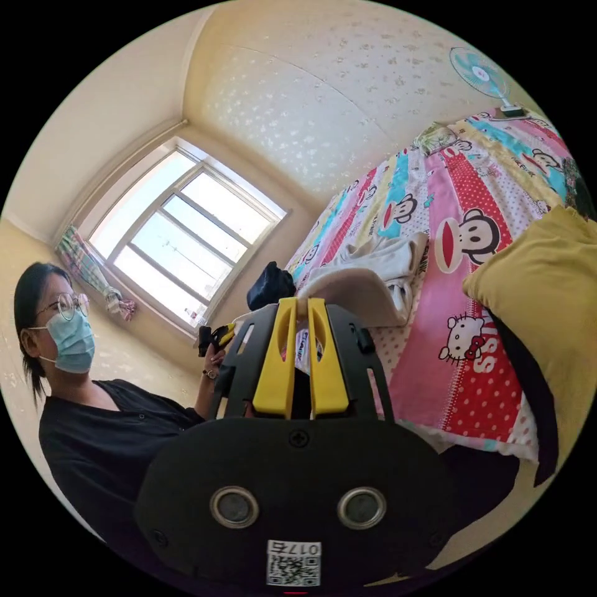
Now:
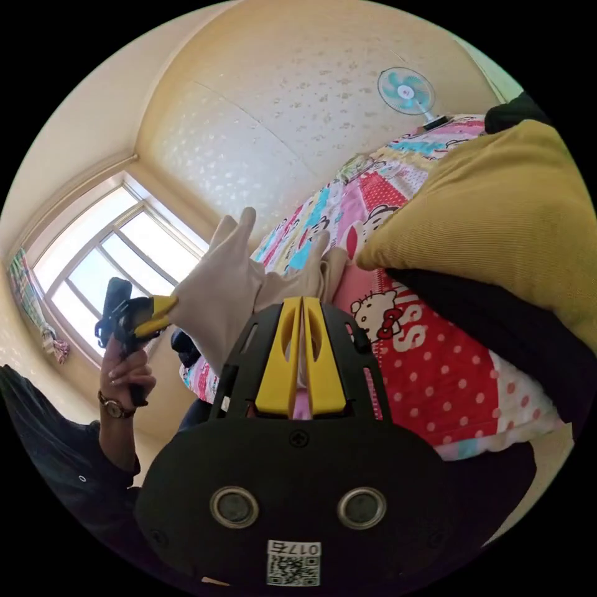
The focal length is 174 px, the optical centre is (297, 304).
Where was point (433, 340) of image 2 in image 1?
[497, 371]
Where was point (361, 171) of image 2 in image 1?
[444, 146]
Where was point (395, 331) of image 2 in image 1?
[477, 356]
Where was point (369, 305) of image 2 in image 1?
[462, 326]
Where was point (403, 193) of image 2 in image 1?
[498, 205]
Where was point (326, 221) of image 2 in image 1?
[413, 201]
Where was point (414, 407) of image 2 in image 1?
[473, 410]
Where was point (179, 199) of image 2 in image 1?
[240, 159]
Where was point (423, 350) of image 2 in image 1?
[489, 376]
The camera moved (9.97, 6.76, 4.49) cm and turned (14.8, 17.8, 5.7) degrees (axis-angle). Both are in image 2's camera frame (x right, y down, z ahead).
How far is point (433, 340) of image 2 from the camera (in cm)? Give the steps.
Same point in image 1: (497, 371)
Lens distortion: too large to triangulate
Estimated depth: about 12.4 cm
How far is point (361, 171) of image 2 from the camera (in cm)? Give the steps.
Same point in image 1: (444, 146)
Lens distortion: too large to triangulate
Estimated depth: about 79.3 cm
